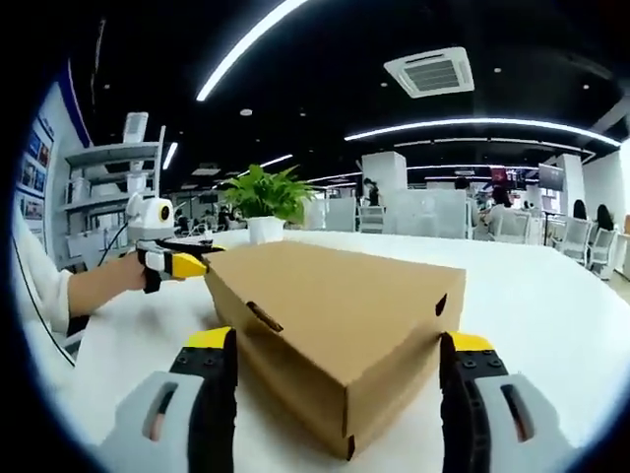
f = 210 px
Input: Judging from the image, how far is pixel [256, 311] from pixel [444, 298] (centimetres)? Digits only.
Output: 11
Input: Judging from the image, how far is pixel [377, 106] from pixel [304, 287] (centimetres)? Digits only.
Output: 358
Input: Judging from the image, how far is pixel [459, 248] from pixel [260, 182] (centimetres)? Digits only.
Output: 77
